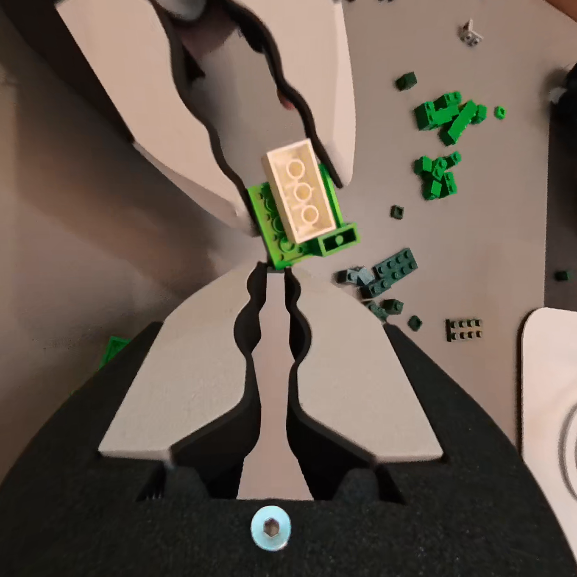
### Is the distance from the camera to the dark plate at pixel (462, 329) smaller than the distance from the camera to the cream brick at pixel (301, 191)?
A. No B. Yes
A. No

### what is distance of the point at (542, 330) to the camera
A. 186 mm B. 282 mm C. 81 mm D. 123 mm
B. 282 mm

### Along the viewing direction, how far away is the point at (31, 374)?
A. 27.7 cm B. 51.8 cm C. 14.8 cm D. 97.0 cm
C. 14.8 cm

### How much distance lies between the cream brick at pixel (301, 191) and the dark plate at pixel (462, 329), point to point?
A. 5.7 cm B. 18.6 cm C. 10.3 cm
B. 18.6 cm

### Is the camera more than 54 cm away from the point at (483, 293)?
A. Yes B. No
B. No

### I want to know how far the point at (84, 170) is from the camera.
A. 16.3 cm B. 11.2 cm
A. 16.3 cm

